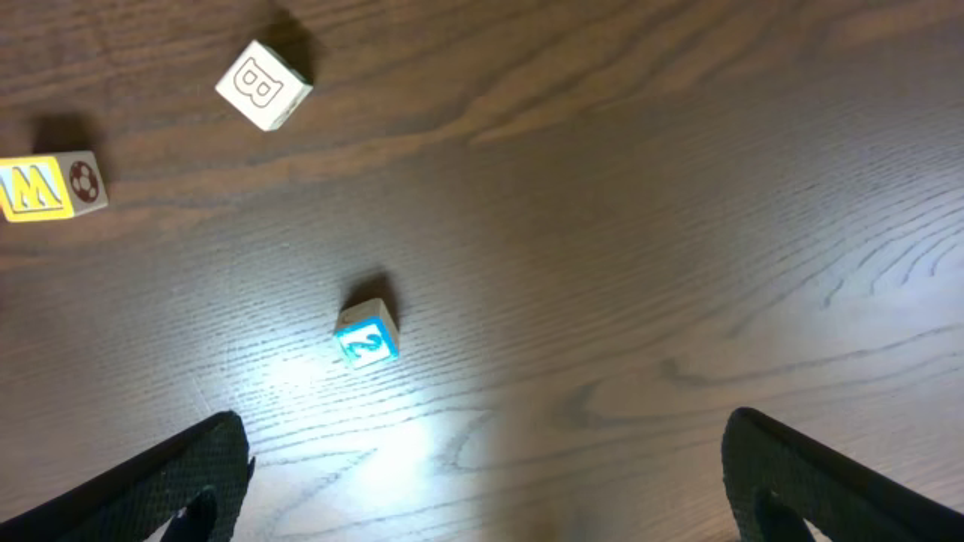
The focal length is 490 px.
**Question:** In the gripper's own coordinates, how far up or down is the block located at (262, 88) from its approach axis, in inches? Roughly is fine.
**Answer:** up 2 inches

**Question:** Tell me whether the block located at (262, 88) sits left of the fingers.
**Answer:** yes

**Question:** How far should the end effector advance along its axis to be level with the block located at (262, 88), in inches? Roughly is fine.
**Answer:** 7 inches

